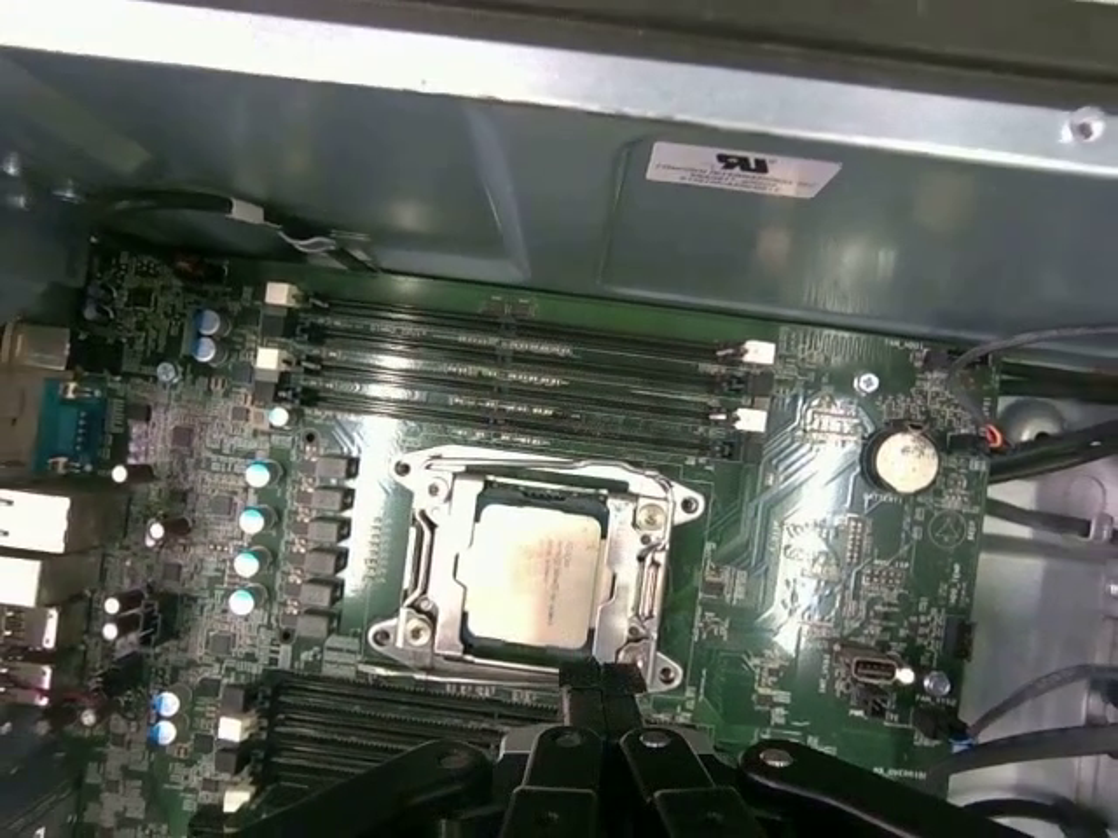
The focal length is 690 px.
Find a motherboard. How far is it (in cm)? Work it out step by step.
Position in the image: (416, 493)
Opposite edges: (113, 541), (968, 620)
Apparent span = sqrt((968 - 113)^2 + (620 - 541)^2) = 859 px
Actual span: about 28.6 cm
Depth = focal length * actual span / apparent span = 690 * 28.6 / 859 = 23.0 cm
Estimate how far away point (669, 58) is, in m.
0.08
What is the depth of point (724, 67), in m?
0.08
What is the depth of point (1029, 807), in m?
0.23
